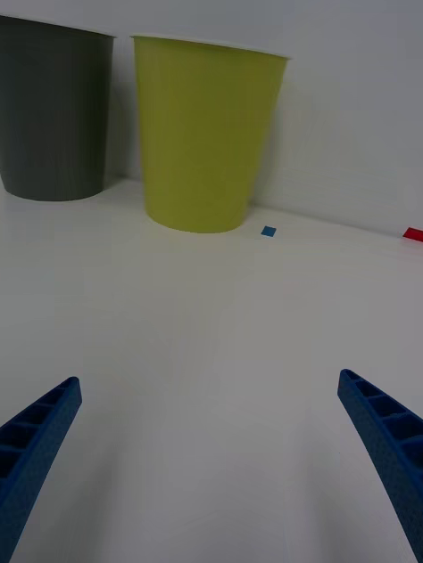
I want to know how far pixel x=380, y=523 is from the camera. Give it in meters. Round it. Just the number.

0.20

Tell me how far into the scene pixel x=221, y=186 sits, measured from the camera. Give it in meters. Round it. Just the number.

0.47

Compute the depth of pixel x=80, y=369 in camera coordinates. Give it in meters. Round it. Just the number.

0.26

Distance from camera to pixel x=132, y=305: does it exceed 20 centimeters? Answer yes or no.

Yes

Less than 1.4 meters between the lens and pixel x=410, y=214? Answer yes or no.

Yes

